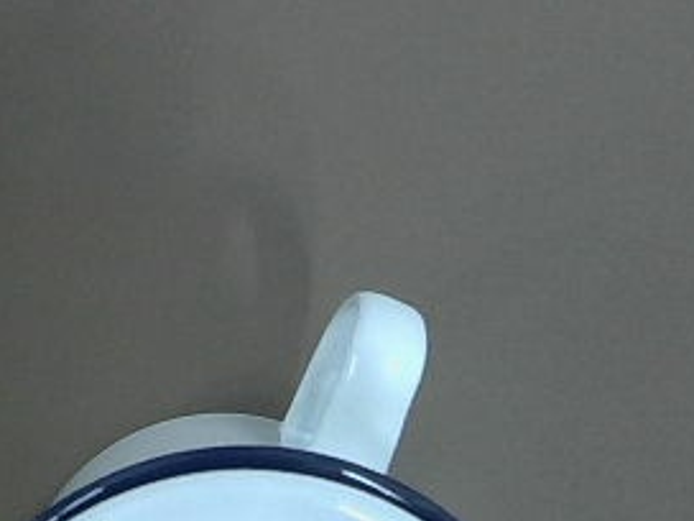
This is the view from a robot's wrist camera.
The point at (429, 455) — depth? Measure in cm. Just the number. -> 29.9
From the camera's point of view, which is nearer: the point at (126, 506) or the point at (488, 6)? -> point at (126, 506)
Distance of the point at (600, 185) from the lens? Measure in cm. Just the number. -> 30.5
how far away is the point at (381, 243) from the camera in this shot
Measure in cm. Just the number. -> 29.7
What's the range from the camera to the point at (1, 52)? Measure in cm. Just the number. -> 28.3
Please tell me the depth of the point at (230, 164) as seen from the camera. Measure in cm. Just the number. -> 29.2
